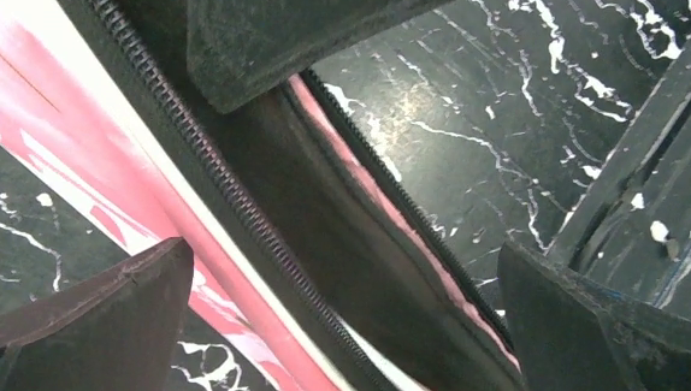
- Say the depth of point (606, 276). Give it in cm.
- Roughly 36.0 centimeters from the viewpoint.
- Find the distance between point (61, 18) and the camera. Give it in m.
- 0.112 meters from the camera.
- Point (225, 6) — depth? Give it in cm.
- I'd say 10.2 centimeters.
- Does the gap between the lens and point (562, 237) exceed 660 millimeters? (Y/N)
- N
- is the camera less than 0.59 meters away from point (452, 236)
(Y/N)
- Y
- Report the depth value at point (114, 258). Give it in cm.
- The depth is 27.3 centimeters.
